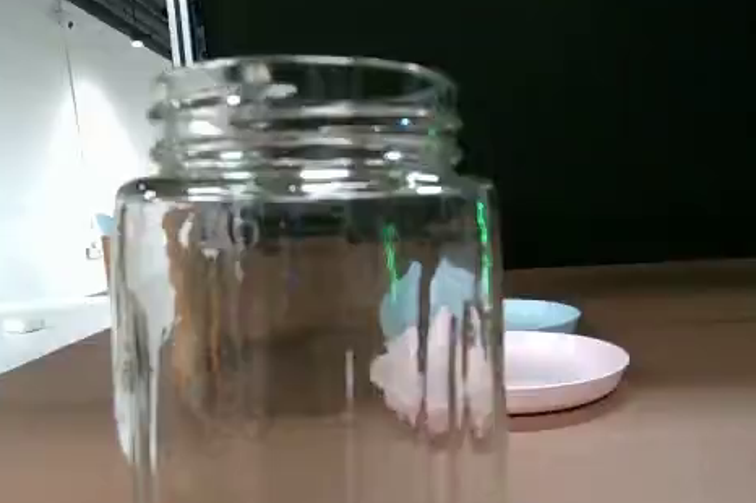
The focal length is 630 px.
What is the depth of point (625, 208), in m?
1.171
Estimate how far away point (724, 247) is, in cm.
116.6
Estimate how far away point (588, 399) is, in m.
0.420
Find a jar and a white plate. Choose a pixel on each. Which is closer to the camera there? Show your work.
Jar: pixel (309, 328), depth ≈ 10.7 cm
White plate: pixel (539, 367), depth ≈ 50.9 cm
Comparison: 10.7 < 50.9
Closer to the camera: jar
